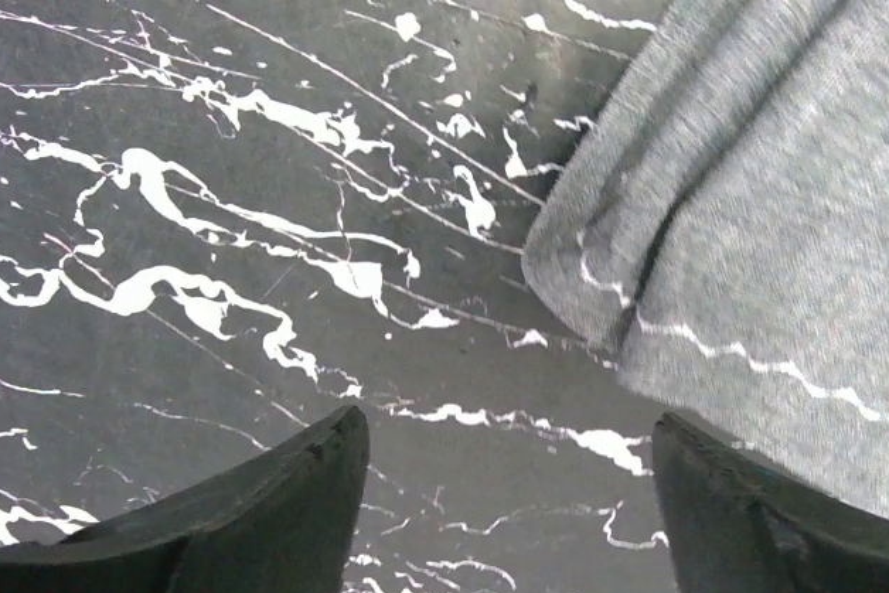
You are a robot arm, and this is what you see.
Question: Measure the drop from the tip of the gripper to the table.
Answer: The drop is 6 cm.

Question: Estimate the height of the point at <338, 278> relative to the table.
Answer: It's 0 cm up.

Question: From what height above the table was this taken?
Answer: The camera is at 19 cm.

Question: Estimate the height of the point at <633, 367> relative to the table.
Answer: Its height is 3 cm.

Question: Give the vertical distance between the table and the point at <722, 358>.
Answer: Its height is 2 cm.

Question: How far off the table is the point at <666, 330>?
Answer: Its height is 3 cm.

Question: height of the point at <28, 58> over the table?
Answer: It's 0 cm up.

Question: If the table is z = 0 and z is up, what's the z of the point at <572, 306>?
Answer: Its height is 2 cm.

